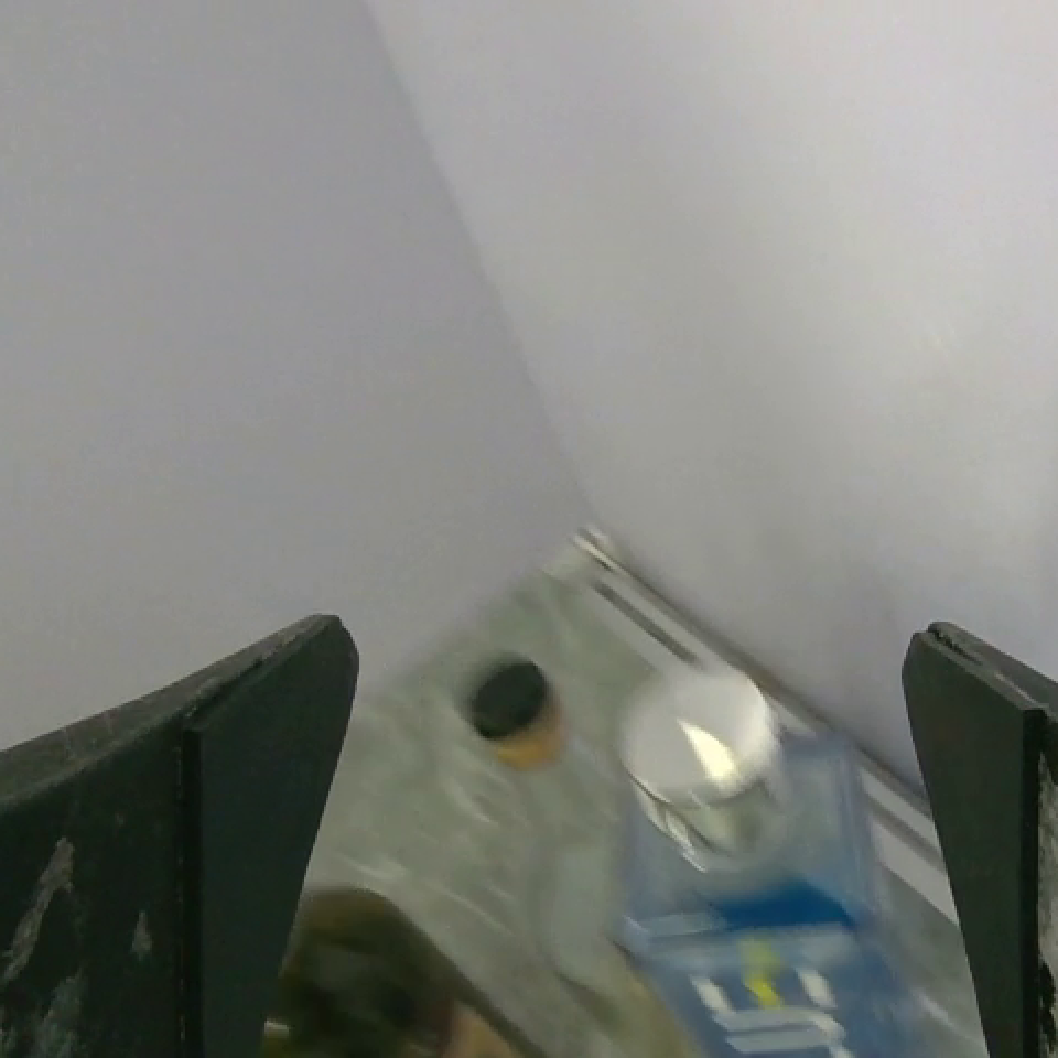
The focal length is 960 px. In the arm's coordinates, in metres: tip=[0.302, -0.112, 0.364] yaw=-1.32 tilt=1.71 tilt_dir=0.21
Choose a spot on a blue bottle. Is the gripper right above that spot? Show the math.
Blue bottle: at (748, 931)
Where the gripper would land: (748, 925)
Gap right in the image ~ 0.000 m
Gap up in the image ~ -0.001 m
Image right, in the arm's axes = (cos(yaw), sin(yaw)) = (cos(-1.32), sin(-1.32)) = (0.248, -0.969)
Image up, in the arm's axes = (-sin(yaw), cos(yaw)) = (0.969, 0.248)
Move = gap right * image right + gap up * image up = 0.000 * (0.248, -0.969) + (-0.001) * (0.969, 0.248) = (-0.001, 0.000) m
New position = tip + move = (0.302, -0.112) + (-0.001, 0.000) = (0.301, -0.112) m
Distance to move = sqrt((-0.001)**2 + 0.000**2) = 0.001 m
Lined up (within 0.02 m)? 0.001 < 0.02, so yes
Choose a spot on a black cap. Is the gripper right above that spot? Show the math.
Black cap: at (508, 699)
Where the gripper would land: (748, 925)
Gap right in the image ~ -0.074 m
Gap up in the image ~ 0.089 m
Image right, in the arm's axes = (cos(yaw), sin(yaw)) = (cos(-1.32), sin(-1.32)) = (0.248, -0.969)
Image up, in the arm's axes = (-sin(yaw), cos(yaw)) = (0.969, 0.248)
Move = gap right * image right + gap up * image up = -0.074 * (0.248, -0.969) + 0.089 * (0.969, 0.248) = (0.068, 0.094) m
New position = tip + move = (0.302, -0.112) + (0.068, 0.094) = (0.370, -0.018) m
Distance to move = sqrt(0.068**2 + 0.094**2) = 0.116 m
Lined up (within 0.02 m)? 0.116 >= 0.02, so no
